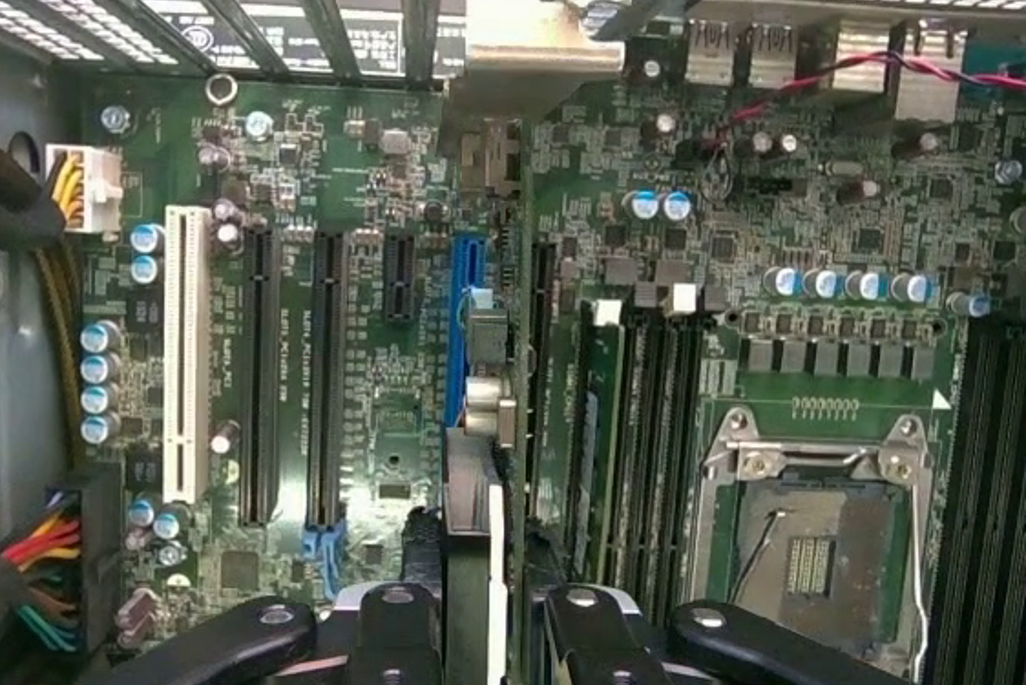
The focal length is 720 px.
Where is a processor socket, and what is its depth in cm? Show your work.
Location: (807, 548)
Edge pixels: (695, 537), (923, 547)
Span in pixels = √((923 − 695)² + (547 − 537)²) = 228 px
Real span ≈ 7.3 cm
Distance = focal length × real span / span in pixels = 720 × 7.3 / 228 = 23.1 cm
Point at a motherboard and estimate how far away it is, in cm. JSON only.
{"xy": [351, 165], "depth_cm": 21.4}
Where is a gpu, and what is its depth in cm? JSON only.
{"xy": [475, 475], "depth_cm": 14.3}
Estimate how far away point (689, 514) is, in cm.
22.8
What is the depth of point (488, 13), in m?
0.11
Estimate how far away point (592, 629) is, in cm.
9.7
